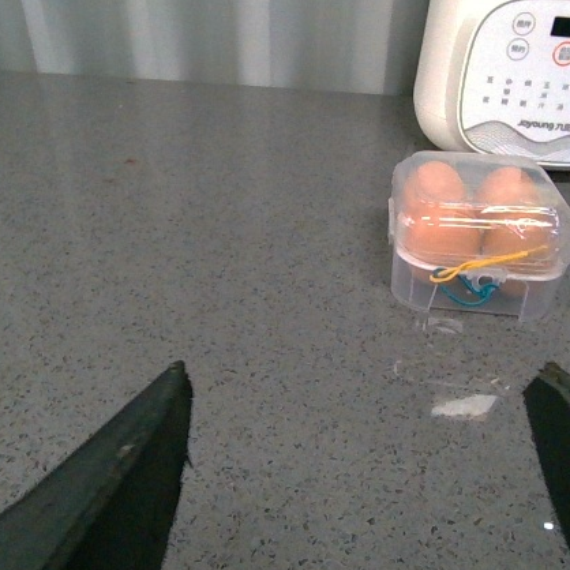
To grasp the white kitchen appliance at x=550, y=26, the jaws have to slide right.
For the fingertips to be even with the white kitchen appliance at x=550, y=26, the arm must advance 384 millimeters.
